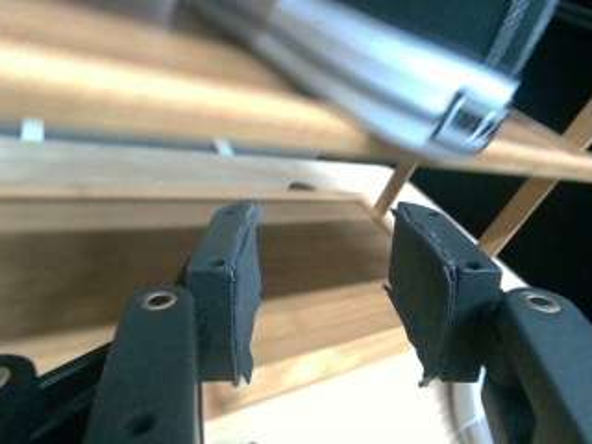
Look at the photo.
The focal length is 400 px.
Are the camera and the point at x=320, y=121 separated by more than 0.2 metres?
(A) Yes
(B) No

B

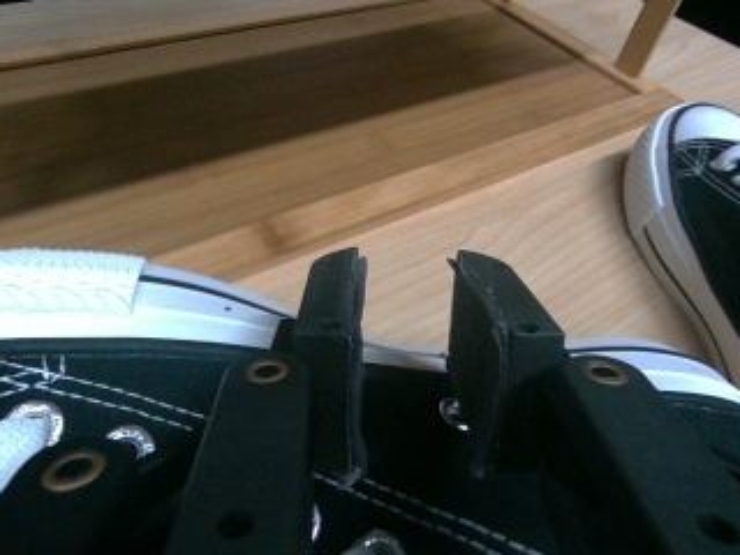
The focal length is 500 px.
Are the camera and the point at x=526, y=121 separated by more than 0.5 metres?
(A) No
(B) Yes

A

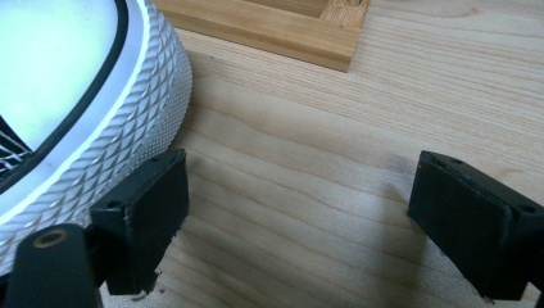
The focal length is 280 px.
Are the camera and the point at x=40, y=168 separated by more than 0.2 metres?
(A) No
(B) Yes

A

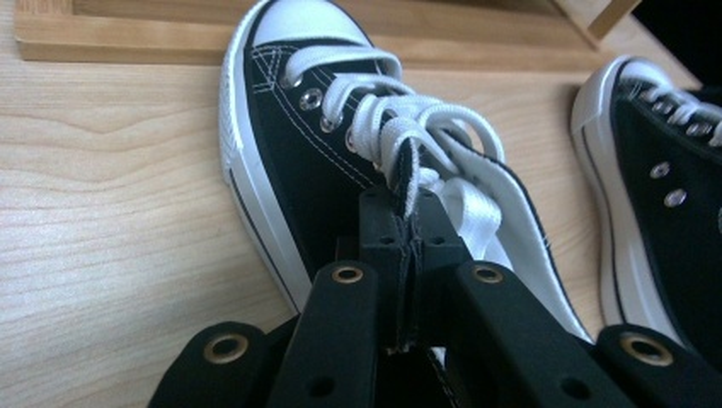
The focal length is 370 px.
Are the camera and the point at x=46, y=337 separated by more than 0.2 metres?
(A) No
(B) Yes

A

